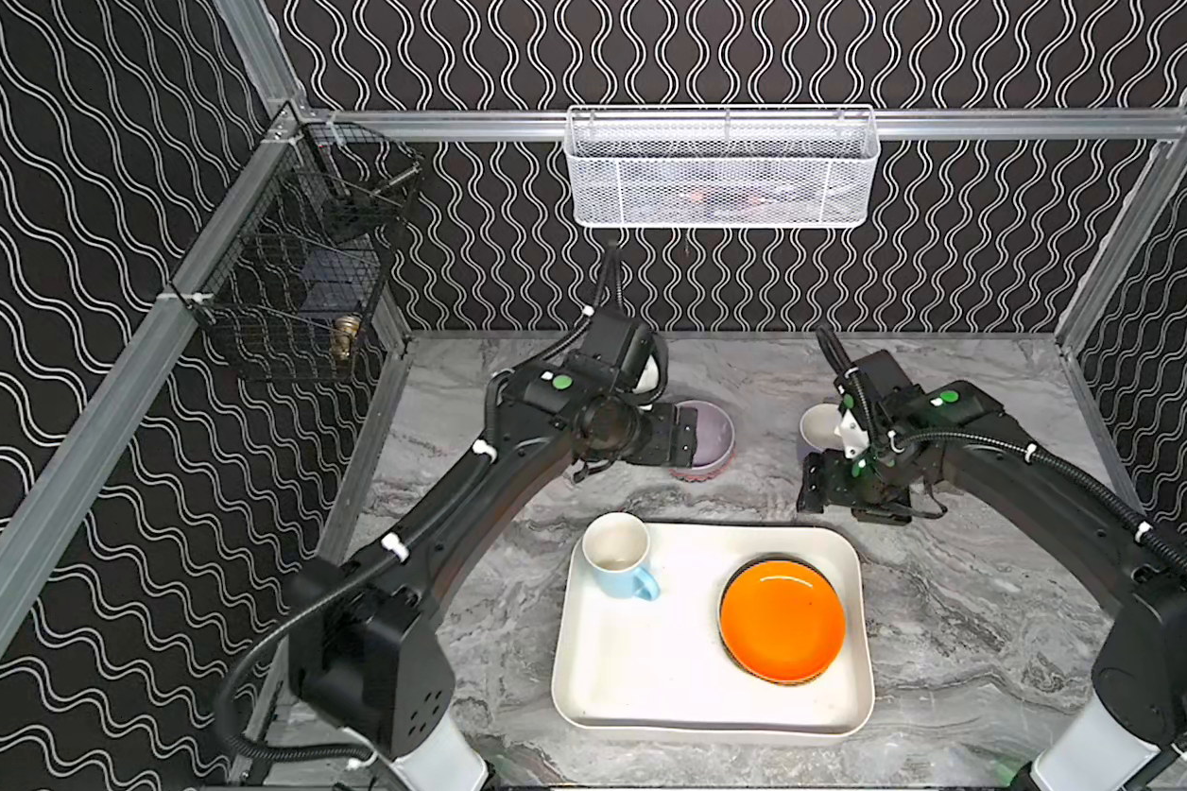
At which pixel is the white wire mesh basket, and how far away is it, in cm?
(720, 167), 61.7 cm
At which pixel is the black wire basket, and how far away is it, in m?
(296, 283), 0.966 m
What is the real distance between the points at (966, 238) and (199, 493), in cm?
109.1
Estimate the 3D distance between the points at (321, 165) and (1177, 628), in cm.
107.7
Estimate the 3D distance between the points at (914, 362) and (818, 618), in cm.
51.1
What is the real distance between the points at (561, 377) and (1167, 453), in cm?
89.7
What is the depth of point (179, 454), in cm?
74.6
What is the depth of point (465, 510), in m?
0.49
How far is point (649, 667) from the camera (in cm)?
85.8
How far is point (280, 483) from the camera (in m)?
0.93
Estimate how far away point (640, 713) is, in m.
0.84
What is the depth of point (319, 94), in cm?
93.0
